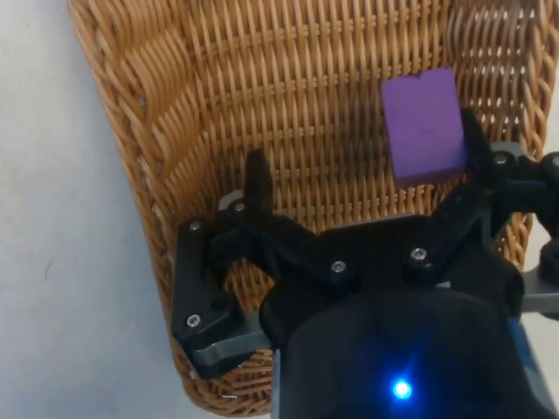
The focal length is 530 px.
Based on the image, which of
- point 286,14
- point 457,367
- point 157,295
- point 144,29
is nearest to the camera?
point 457,367

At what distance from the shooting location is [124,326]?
35.1 cm

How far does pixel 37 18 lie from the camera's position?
24.7cm

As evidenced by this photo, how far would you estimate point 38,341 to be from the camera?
34.8 centimetres

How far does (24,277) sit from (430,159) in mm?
250

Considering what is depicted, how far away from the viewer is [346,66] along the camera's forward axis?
27.3 centimetres

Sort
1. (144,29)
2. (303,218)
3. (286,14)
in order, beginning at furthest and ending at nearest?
1. (303,218)
2. (286,14)
3. (144,29)

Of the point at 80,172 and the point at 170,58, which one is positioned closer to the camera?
the point at 170,58

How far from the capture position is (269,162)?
0.29 m

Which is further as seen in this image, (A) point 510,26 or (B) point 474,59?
(B) point 474,59

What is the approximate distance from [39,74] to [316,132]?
141 mm

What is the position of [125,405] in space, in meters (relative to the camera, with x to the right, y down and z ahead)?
(-0.114, 0.136, 0.391)

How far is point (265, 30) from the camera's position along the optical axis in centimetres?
25.8

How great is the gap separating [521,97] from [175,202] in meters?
0.17

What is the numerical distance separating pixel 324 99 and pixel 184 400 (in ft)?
0.81

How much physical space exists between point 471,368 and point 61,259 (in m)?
0.27

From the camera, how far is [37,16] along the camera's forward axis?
0.25 meters

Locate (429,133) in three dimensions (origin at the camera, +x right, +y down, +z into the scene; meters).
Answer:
(0.054, -0.031, 0.196)

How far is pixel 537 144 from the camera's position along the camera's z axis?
254mm

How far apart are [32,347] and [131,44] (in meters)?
0.23

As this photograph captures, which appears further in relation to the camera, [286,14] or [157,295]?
[157,295]

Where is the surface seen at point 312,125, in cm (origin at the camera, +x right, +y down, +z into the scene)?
(1.7, -5.1, 28.8)

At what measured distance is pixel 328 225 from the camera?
319 mm
